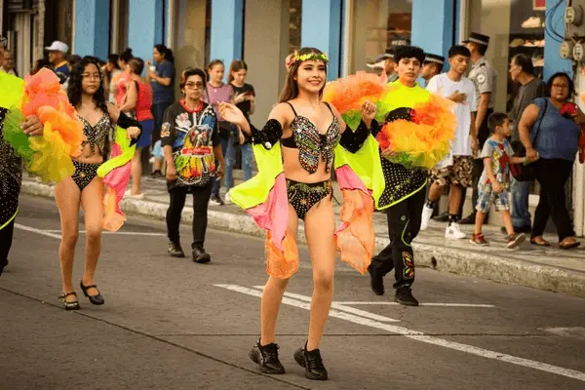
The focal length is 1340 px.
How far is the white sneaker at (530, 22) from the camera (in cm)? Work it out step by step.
Edge pixels: (520, 25), (543, 24)
Real size across the view ≈ 27.5 cm
Apparent size = √((543 - 520)² + (25 - 24)²) = 23 px
Depth = focal length × real size / apparent size = 1340 × 27.5 / 23 = 1602.2 cm
